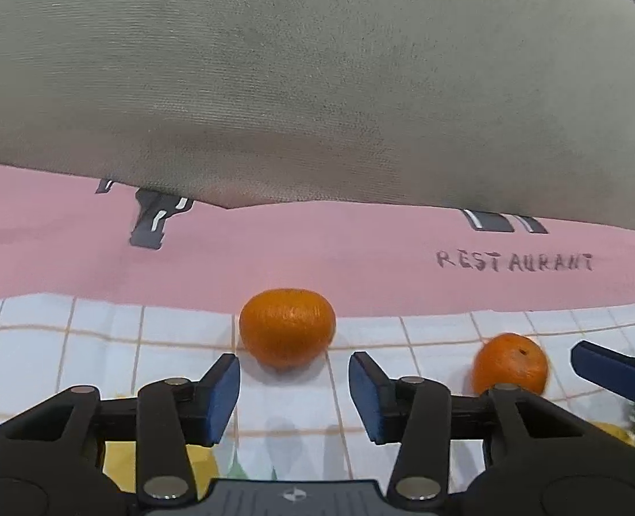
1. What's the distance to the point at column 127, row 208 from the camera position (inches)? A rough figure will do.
11
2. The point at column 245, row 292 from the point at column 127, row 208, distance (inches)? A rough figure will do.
4
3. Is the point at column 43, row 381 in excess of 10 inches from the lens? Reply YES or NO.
NO
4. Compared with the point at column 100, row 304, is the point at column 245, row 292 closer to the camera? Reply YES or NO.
NO
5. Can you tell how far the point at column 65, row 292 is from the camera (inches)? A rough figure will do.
8
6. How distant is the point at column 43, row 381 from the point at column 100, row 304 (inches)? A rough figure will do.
2
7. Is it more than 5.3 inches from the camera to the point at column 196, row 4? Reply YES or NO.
YES
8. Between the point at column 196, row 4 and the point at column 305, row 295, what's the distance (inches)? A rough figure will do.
9
